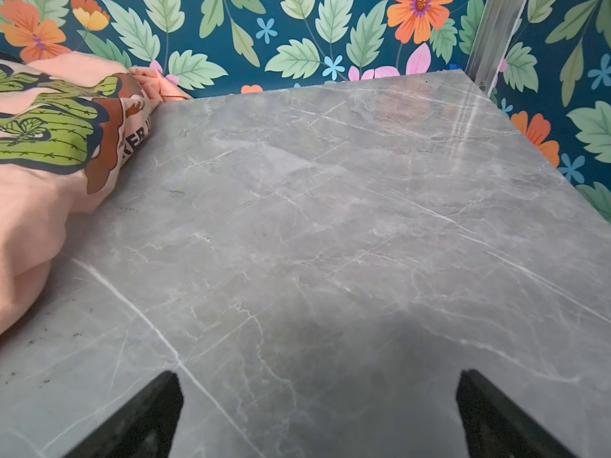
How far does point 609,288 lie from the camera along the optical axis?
0.590 ft

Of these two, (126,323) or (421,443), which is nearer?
(421,443)

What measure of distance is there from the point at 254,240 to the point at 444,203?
16.3 cm

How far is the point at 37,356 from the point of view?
0.616 feet

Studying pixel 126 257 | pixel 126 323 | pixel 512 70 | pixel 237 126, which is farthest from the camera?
pixel 512 70

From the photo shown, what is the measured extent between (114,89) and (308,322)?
315 millimetres

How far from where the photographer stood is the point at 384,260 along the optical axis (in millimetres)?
209

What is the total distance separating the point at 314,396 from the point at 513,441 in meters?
0.114

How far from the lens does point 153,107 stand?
0.364 metres

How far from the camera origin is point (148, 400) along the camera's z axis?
0.276ft

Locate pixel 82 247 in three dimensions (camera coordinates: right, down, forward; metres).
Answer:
(-0.184, 0.014, 0.241)

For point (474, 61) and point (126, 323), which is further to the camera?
point (474, 61)

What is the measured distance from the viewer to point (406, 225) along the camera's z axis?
0.226 meters

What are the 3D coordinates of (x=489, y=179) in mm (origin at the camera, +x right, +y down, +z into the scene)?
(169, -43, 251)

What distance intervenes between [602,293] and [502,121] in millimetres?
199

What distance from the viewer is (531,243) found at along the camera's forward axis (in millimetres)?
206

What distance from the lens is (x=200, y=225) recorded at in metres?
0.246

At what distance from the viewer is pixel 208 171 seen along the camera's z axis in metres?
0.289

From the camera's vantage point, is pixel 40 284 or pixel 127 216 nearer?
pixel 40 284

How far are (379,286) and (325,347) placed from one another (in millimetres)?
54

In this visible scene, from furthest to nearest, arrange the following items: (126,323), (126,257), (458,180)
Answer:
(458,180)
(126,257)
(126,323)

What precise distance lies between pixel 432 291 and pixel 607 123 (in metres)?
0.255

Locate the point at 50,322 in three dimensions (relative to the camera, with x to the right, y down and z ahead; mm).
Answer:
(-175, 60, 202)
